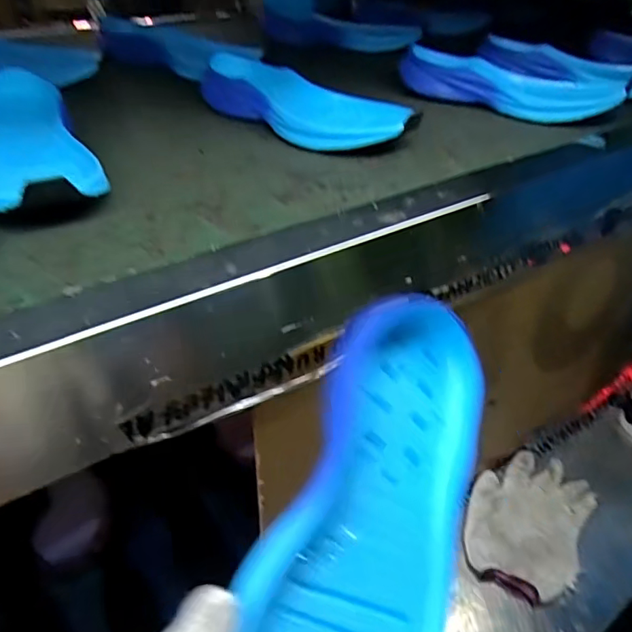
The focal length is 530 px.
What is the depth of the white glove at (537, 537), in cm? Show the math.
Edge pixels: (556, 458), (518, 598)
True size ≈ 18.1 cm
Apparent size = sqrt((556 - 518)^2 + (598 - 458)^2) = 145 px
Distance = focal length * true size / apparent size = 530 * 18.1 / 145 = 66.2 cm
